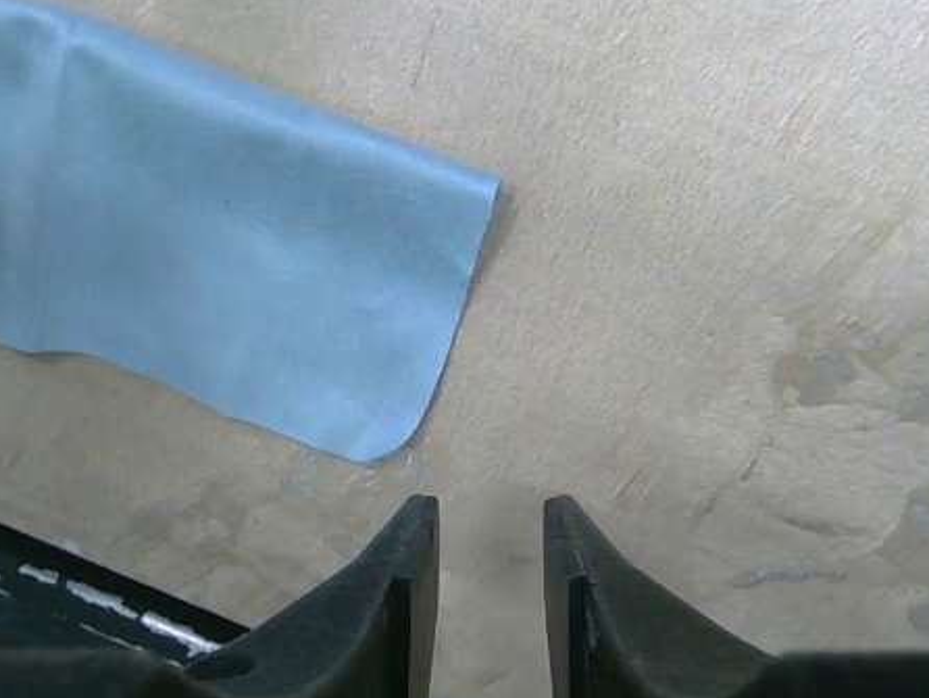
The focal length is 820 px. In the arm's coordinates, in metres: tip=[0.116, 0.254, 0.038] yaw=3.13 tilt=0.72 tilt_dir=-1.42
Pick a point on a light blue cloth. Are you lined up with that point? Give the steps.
Light blue cloth: at (171, 219)
Spot straight below the gripper: (510, 477)
Offset right in the image ~ -0.071 m
Offset up in the image ~ 0.054 m
Image right, in the arm's axes = (cos(yaw), sin(yaw)) = (cos(3.13), sin(3.13)) = (-1.000, 0.012)
Image up, in the arm's axes = (-sin(yaw), cos(yaw)) = (-0.012, -1.000)
Move = offset right * image right + offset up * image up = -0.071 * (-1.000, 0.012) + 0.054 * (-0.012, -1.000) = (0.070, -0.055) m
New position = tip + move = (0.116, 0.254) + (0.070, -0.055) = (0.186, 0.199) m
Distance to move = sqrt(0.070**2 + (-0.055)**2) = 0.089 m
Lined up (within 0.02 m)? 0.089 >= 0.02, so no
